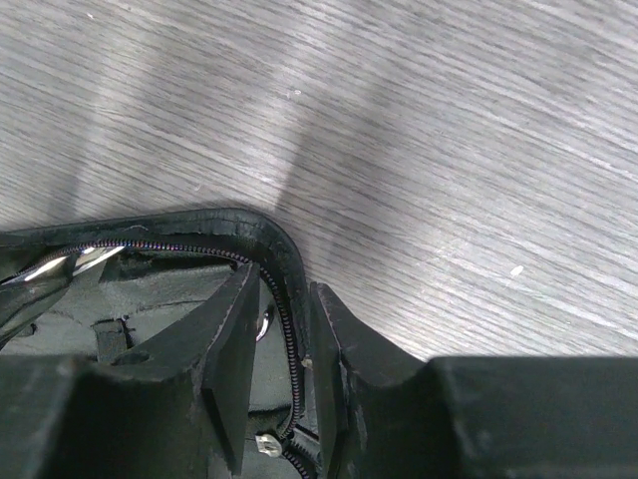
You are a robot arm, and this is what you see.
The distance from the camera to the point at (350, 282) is 0.159 m.
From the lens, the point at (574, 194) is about 0.137 m away.
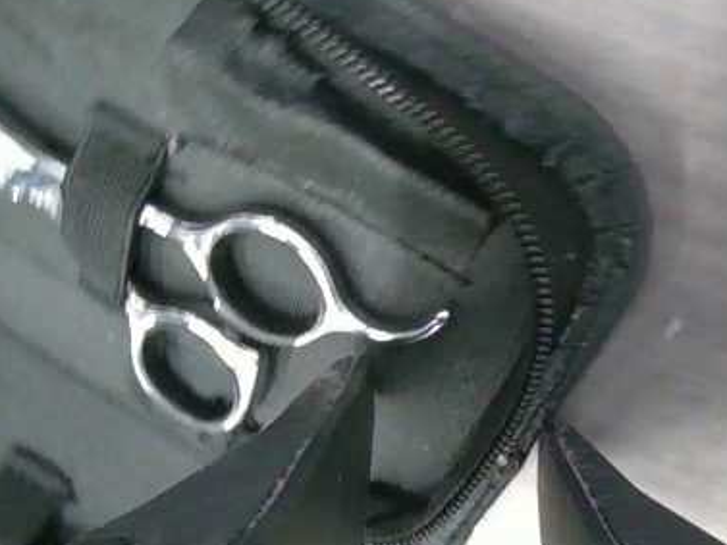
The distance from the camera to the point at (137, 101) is 0.149 m.
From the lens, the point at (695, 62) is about 0.112 m away.
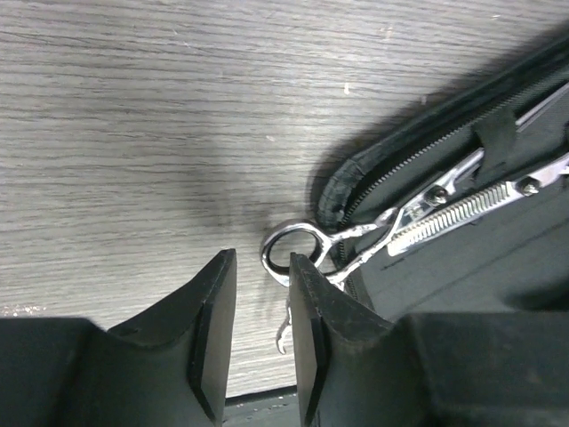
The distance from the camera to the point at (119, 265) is 0.146 m.
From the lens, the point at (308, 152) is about 0.147 m away.
